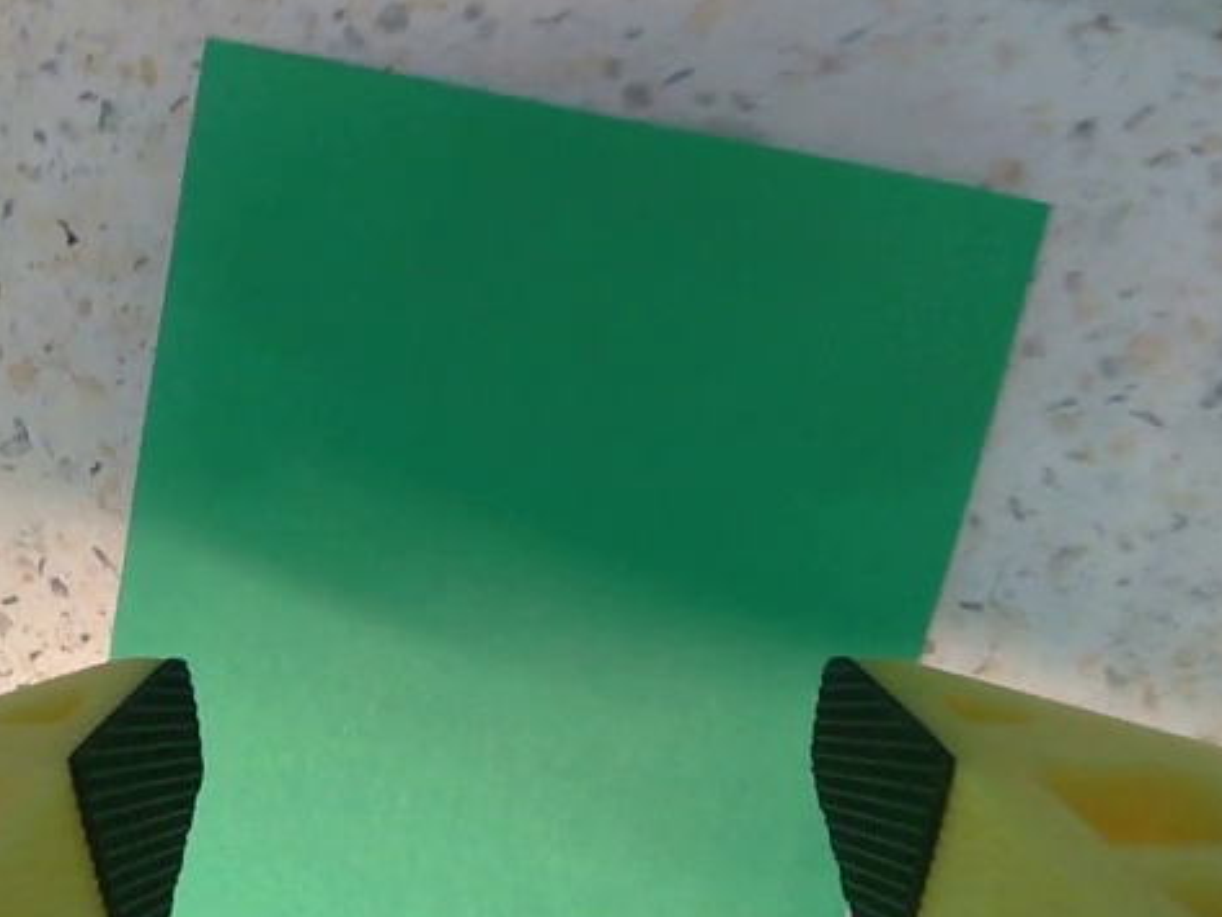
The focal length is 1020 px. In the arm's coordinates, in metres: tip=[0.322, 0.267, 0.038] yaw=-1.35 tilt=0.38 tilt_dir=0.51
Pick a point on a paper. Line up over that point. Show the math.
Paper: pixel (567, 481)
Going straight down, the gripper lands at: (533, 597)
Error right in the image ≈ 0.004 m
Error up in the image ≈ 0.014 m
Image right, in the arm's axes = (cos(yaw), sin(yaw)) = (cos(-1.35), sin(-1.35)) = (0.219, -0.976)
Image up, in the arm's axes = (-sin(yaw), cos(yaw)) = (0.976, 0.219)
Move = error right · image right + error up · image up = 0.004 · (0.219, -0.976) + 0.014 · (0.976, 0.219) = (0.015, -0.001) m
New position = tip + move = (0.322, 0.267) + (0.015, -0.001) = (0.337, 0.266) m
Length of the move = √(0.015² + (-0.001)²) = 0.015 m
Lined up to begin with (within 0.02 m)? 0.015 < 0.02, so yes
